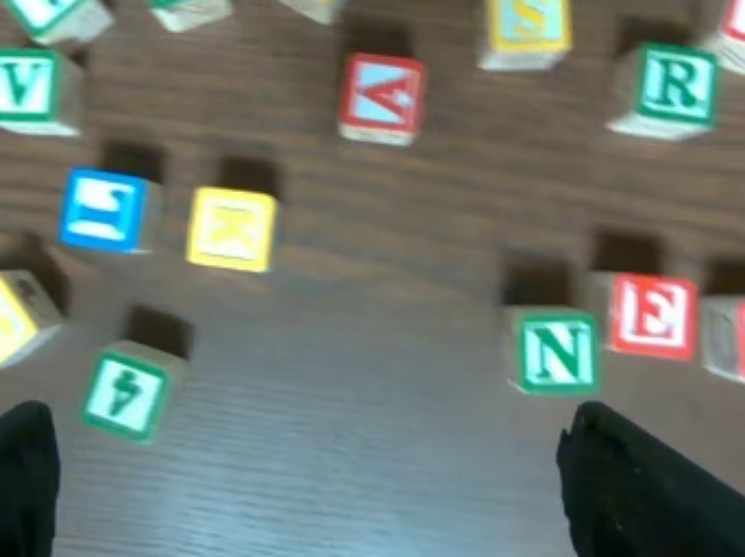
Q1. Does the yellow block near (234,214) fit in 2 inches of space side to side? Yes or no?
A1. Yes.

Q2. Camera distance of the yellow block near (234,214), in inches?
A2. 10.9 inches.

